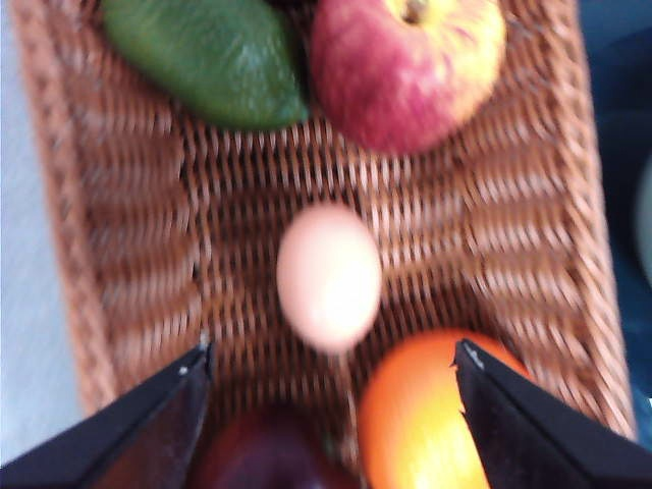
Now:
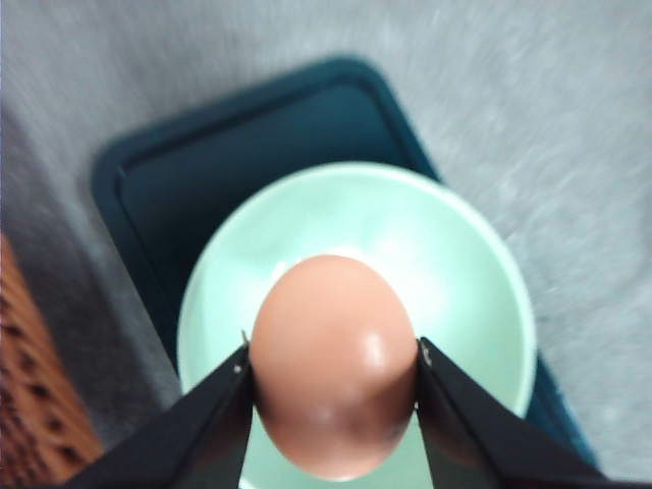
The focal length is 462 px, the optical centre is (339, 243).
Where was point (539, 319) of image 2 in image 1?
out of view
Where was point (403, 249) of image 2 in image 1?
out of view
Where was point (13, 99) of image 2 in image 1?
out of view
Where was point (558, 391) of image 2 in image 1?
out of view
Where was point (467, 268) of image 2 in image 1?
out of view
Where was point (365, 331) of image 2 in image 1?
moved
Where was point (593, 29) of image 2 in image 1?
out of view
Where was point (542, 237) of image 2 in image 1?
out of view
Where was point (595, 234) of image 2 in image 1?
out of view
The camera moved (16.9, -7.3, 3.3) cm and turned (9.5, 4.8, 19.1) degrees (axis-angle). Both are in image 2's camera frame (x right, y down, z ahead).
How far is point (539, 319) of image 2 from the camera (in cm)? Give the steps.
Match in image 1: out of view, so can't triangulate
Depth by eye ~ 25.8 cm
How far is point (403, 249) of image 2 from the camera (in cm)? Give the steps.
Match in image 1: out of view, so can't triangulate
Depth by eye ~ 22.1 cm
